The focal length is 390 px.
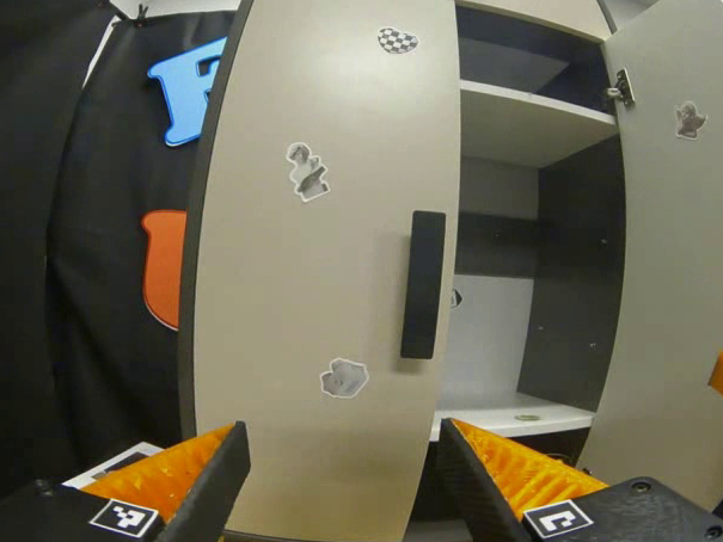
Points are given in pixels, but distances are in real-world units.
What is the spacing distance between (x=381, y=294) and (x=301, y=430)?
179 millimetres

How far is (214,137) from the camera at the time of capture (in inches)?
13.20

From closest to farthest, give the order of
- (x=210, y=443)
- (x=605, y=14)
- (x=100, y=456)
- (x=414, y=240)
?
(x=210, y=443), (x=414, y=240), (x=605, y=14), (x=100, y=456)

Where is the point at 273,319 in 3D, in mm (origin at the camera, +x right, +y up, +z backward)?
(-83, -52, -349)

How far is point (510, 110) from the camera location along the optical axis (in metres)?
0.403

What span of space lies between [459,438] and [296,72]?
0.384m

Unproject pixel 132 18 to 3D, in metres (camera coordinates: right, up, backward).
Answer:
(-0.668, 0.832, -0.723)

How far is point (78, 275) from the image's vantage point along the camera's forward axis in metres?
0.675

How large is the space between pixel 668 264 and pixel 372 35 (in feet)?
1.420

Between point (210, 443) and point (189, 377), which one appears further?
point (189, 377)

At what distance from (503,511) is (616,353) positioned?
0.437m

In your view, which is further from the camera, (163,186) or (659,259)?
(163,186)

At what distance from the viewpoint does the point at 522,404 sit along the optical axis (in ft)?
1.839

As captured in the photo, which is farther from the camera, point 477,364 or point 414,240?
point 477,364

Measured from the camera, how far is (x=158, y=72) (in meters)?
0.732

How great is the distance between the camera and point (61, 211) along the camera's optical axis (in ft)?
2.200

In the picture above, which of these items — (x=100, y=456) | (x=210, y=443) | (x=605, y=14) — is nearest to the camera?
(x=210, y=443)

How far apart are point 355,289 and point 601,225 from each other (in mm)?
378

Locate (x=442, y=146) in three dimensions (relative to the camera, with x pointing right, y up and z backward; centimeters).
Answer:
(8.1, 13.9, -35.3)

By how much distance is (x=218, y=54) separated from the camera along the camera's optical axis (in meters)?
0.750

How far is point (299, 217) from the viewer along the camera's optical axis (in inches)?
13.68

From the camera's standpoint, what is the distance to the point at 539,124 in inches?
17.16

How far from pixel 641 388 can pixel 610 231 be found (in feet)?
0.799
